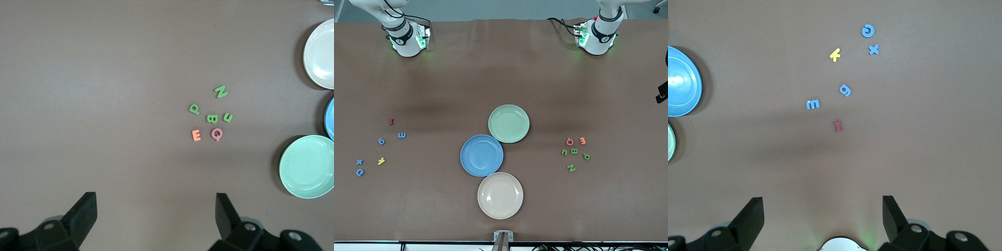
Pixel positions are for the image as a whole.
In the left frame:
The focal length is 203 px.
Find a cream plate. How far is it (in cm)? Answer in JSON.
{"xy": [321, 53], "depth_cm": 59.2}
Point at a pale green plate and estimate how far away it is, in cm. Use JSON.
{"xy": [307, 166], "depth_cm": 63.3}
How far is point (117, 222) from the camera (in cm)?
63.2
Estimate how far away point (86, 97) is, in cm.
58.5
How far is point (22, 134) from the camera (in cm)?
58.9
